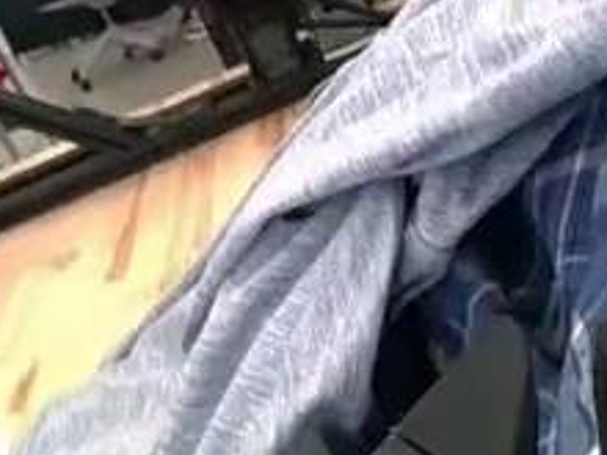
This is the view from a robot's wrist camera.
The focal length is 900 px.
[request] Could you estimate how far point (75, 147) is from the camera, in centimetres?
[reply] 79.8cm
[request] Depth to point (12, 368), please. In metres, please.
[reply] 0.551m
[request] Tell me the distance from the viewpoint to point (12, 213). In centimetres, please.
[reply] 79.2cm
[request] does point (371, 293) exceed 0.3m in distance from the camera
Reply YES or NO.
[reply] NO
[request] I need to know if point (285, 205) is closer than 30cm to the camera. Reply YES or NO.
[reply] YES
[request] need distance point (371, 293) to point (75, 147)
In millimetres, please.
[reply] 624mm
